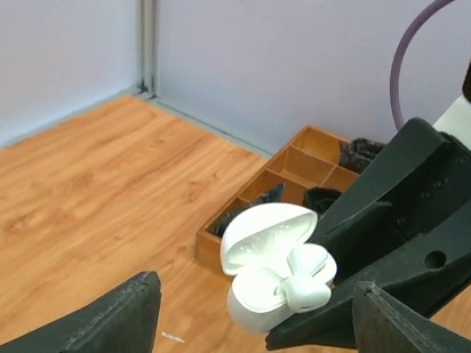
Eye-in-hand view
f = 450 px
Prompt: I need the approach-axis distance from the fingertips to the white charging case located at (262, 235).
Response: About 0.031 m.

